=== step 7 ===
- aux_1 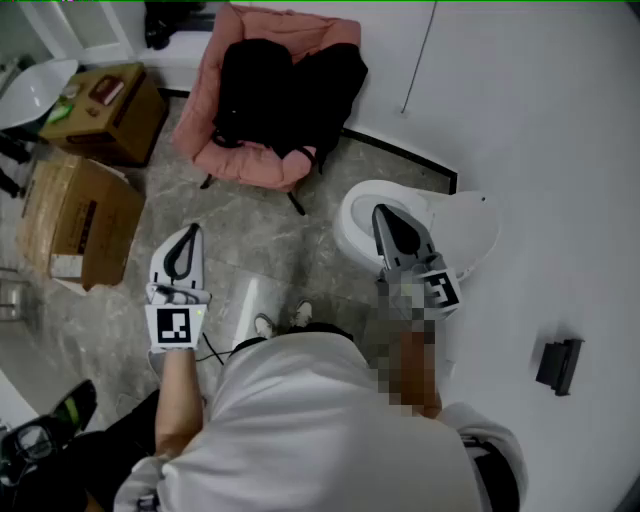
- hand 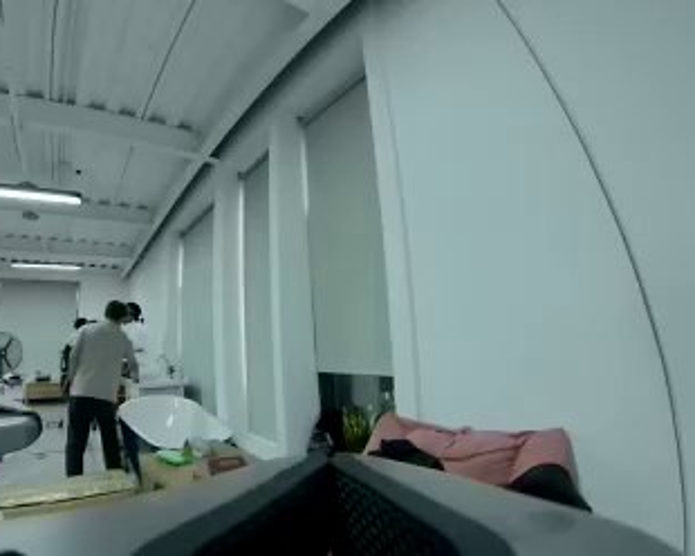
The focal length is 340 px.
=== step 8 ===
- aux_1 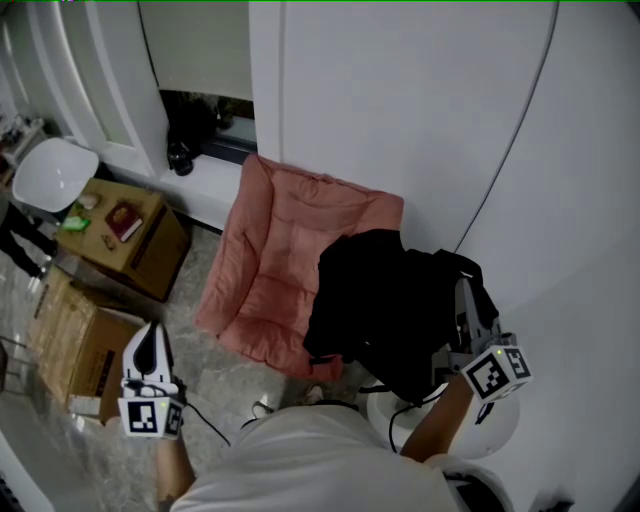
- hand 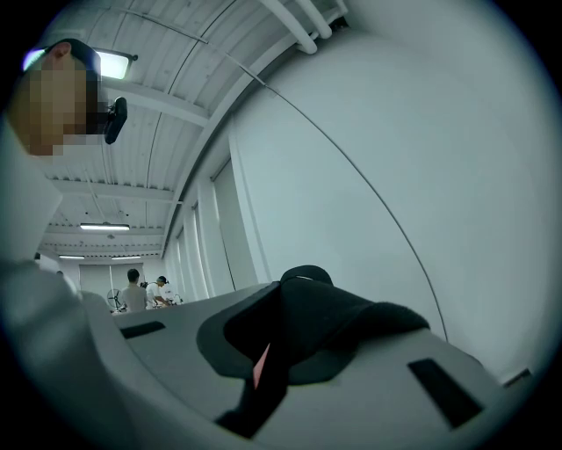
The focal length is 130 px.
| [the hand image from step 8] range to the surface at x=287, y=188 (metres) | 0.75 |
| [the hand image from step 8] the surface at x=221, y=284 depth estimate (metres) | 1.38 |
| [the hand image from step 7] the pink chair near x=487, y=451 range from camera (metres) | 0.89 |
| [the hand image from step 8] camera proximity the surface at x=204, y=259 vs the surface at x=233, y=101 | surface at x=233, y=101 |
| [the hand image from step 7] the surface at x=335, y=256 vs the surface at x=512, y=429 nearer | surface at x=512, y=429 |
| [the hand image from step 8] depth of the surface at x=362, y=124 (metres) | 0.50 |
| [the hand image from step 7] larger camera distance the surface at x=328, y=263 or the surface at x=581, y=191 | surface at x=328, y=263 |
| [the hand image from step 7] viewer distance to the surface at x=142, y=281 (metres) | 4.89 |
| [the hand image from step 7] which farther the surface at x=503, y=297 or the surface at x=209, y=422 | surface at x=209, y=422 |
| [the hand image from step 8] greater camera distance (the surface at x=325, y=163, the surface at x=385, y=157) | surface at x=325, y=163 |
